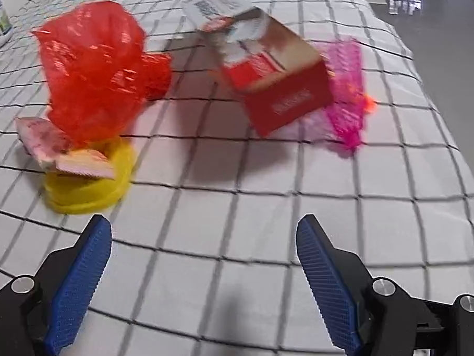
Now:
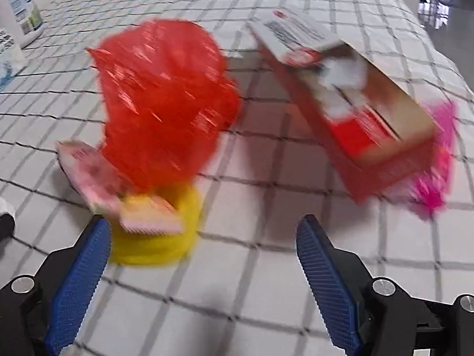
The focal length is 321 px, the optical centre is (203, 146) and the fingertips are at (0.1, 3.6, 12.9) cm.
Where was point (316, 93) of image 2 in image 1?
[221, 48]
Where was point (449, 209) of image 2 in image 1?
[371, 147]
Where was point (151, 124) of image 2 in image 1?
[80, 85]
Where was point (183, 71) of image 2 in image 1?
[105, 39]
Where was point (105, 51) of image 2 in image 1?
[45, 31]
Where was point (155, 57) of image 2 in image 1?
[83, 31]
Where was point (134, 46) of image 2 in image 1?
[68, 25]
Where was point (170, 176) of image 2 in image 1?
[101, 129]
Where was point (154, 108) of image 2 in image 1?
[82, 72]
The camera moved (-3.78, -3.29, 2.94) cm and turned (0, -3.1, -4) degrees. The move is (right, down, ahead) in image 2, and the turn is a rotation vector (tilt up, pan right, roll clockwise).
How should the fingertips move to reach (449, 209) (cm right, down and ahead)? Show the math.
Match in image 1: (371, 147)
Lens distortion: too large to triangulate
Depth by eye ≈ 16.7 cm
Right of the camera ≈ 16.7 cm
Down from the camera ≈ 4.2 cm
Offset = (right, down, depth) - fingertips = (16.7, 4.2, 16.7) - (0.1, 3.6, 12.9) = (16.6, 0.6, 3.8) cm
Would closing now pinch that exact spot? no
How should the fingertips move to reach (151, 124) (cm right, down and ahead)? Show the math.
Match in image 1: (80, 85)
Lens distortion: too large to triangulate
Depth by eye ≈ 16.5 cm
Right of the camera = (x - centre x) × depth / focal length = (151 - 203) × 16.5 / 321 = -2.7 cm
Down from the camera = (y - centre y) × depth / focal length = (124 - 146) × 16.5 / 321 = -1.1 cm
Offset = (right, down, depth) - fingertips = (-2.7, -1.1, 16.5) - (0.1, 3.6, 12.9) = (-2.8, -4.7, 3.6) cm
Would closing now pinch that exact spot? no
